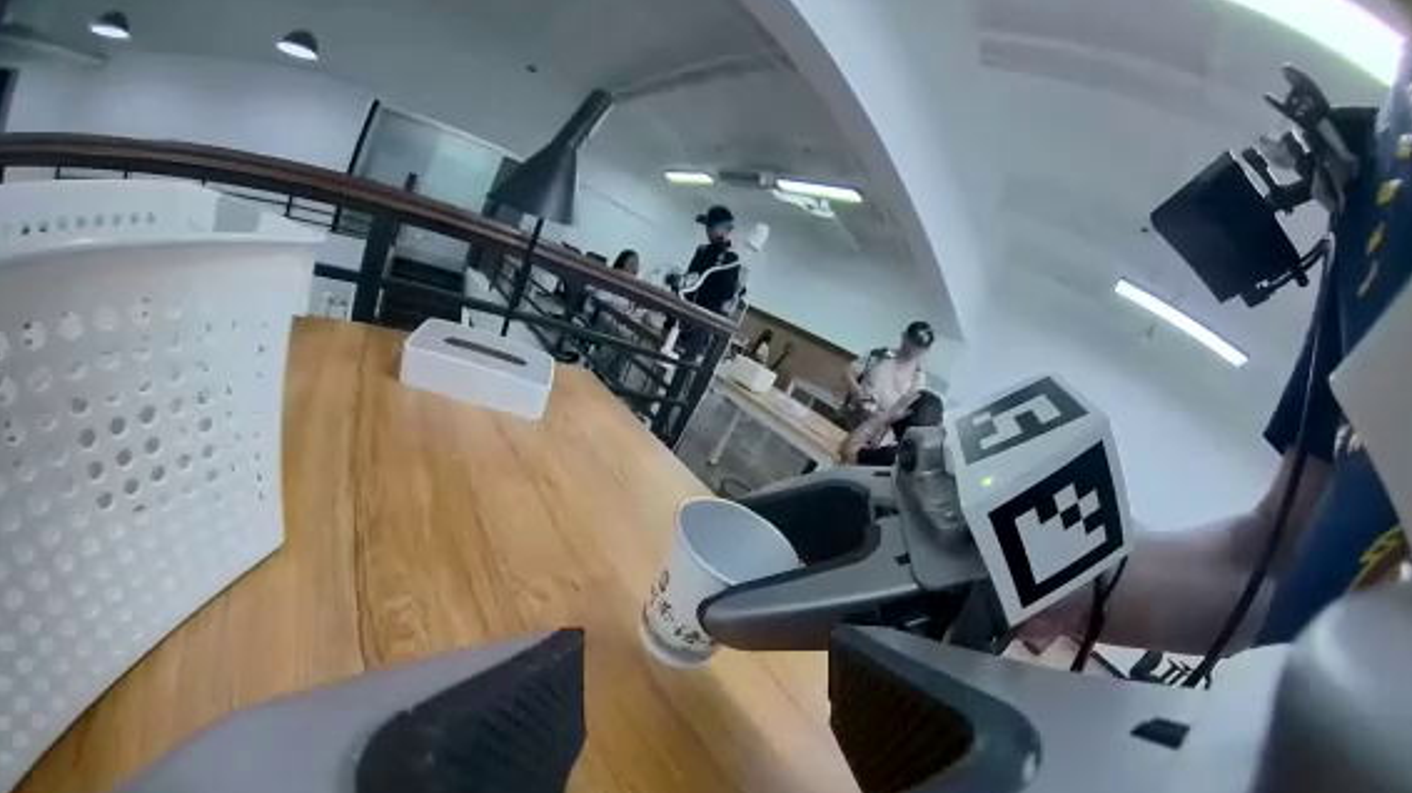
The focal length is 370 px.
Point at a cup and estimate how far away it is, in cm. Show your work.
Location: (724, 547)
Edge pixels: (643, 635), (757, 517)
Size in pixels = sqrt((757 - 643)^2 + (635 - 517)^2) = 164 px
Real size ≈ 9.8 cm
Distance from the camera = focal length * real size / size in pixels = 370 * 9.8 / 164 = 22.1 cm
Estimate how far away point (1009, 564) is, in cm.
11.1
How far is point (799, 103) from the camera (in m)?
2.751
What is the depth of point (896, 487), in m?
0.184
